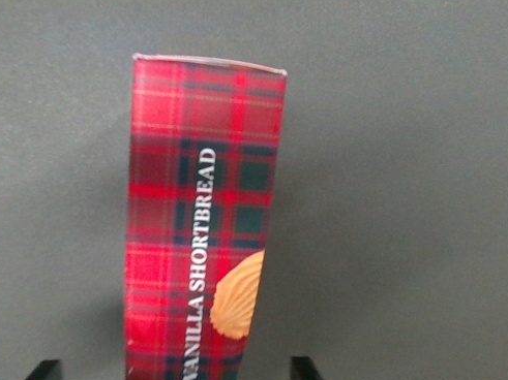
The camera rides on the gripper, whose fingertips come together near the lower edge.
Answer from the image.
Is the box near [201, 239] positioned to the left or right of the gripper in this frame?
Confirmed: right.

What vertical correction in the tool frame aligns the tool tip with the box near [201, 239]?
Nudge it 0.058 meters up.

